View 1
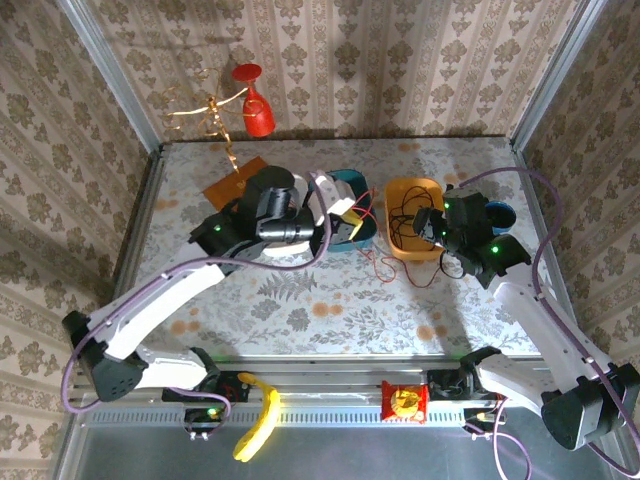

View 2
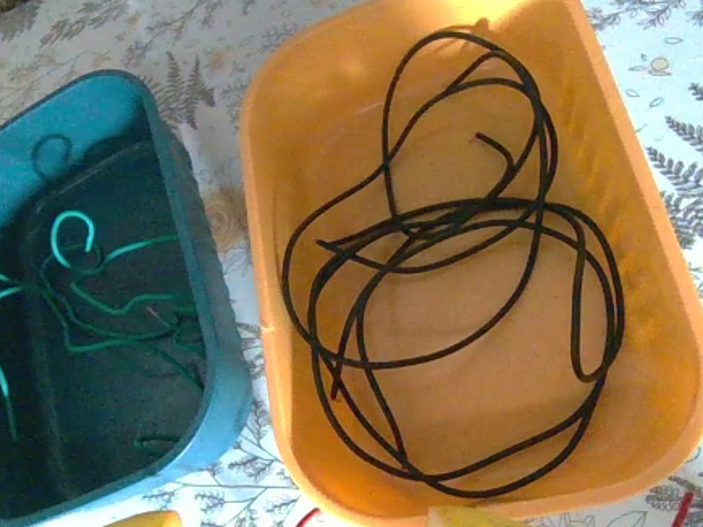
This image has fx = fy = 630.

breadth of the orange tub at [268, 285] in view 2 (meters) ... 0.164
